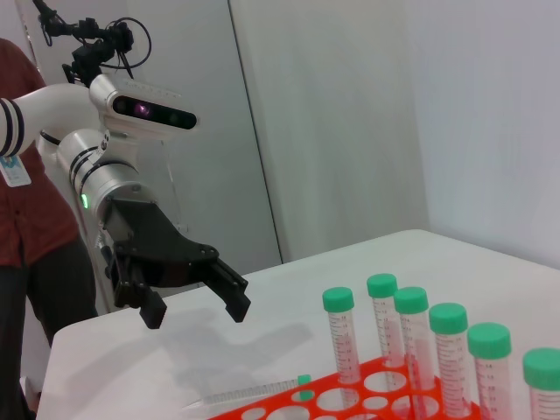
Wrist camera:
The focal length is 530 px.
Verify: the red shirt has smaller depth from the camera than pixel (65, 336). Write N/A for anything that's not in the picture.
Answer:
Nope.
